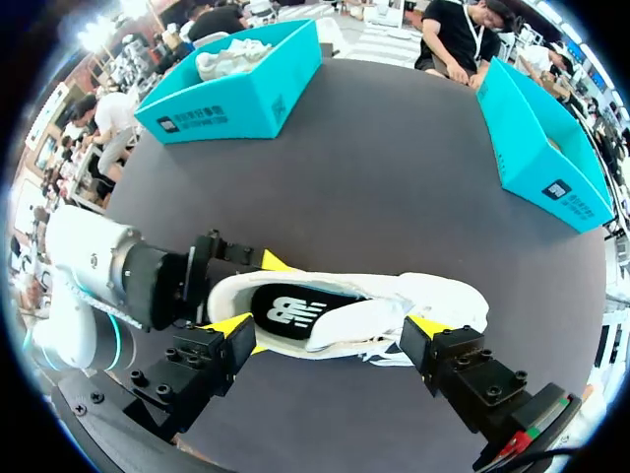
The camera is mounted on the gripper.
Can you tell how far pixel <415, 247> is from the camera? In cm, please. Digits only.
25.4
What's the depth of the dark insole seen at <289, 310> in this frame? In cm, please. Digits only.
20.9
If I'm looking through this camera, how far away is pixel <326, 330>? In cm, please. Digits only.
13.2
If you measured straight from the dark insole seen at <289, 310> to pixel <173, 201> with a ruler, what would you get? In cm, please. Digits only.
31.7
